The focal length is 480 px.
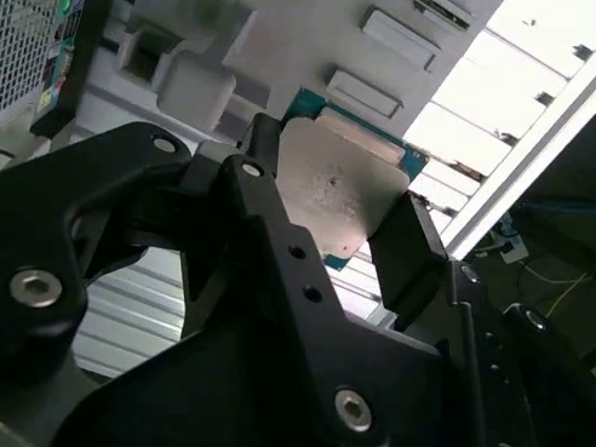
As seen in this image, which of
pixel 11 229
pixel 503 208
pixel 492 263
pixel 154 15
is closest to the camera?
pixel 11 229

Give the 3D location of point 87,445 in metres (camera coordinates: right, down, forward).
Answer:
(-0.023, 0.024, 0.054)

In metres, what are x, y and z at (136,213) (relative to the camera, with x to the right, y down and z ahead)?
(-0.033, -0.002, 0.099)

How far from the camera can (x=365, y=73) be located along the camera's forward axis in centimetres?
34.4

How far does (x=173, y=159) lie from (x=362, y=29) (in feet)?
0.830

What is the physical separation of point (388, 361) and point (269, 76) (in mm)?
299

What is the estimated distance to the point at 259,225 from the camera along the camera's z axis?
89 millimetres

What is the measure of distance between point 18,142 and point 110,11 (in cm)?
10.9

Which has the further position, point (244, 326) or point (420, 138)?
point (420, 138)

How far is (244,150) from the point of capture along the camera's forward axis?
12.9cm

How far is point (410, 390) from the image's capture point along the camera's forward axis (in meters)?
0.080

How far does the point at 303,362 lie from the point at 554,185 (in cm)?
143.6

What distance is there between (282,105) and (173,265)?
198 millimetres

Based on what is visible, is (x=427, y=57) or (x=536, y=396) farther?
(x=427, y=57)

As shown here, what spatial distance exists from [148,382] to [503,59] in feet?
1.172

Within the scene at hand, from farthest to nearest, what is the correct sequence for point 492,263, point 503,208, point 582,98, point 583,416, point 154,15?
point 492,263 → point 503,208 → point 582,98 → point 154,15 → point 583,416

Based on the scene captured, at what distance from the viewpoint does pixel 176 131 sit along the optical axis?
0.386 m

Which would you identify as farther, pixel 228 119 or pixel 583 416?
pixel 228 119

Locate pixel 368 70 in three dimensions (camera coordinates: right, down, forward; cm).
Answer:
(5.2, -11.1, 34.3)

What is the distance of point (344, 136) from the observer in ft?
0.448

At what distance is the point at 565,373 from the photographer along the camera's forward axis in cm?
9.8

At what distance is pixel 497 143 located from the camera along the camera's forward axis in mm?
382

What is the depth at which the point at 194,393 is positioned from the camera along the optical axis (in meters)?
0.064
